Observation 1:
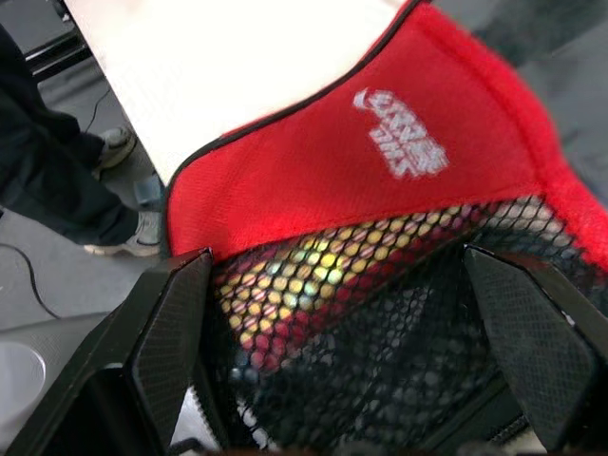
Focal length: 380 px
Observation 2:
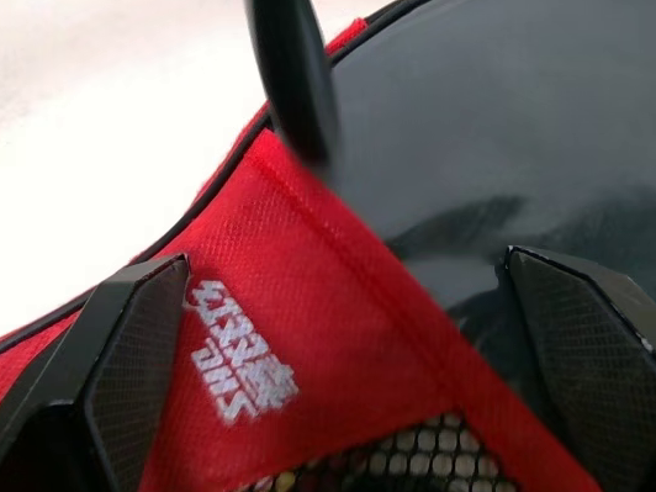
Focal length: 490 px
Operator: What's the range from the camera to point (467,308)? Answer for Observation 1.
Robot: 3.9 inches.
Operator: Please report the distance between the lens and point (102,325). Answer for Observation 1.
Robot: 2.6 inches.
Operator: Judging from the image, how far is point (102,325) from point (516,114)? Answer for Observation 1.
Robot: 4.9 inches.
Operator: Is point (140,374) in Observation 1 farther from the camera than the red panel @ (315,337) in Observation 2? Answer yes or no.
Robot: No.
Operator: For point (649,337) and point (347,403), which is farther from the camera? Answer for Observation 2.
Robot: Point (347,403).
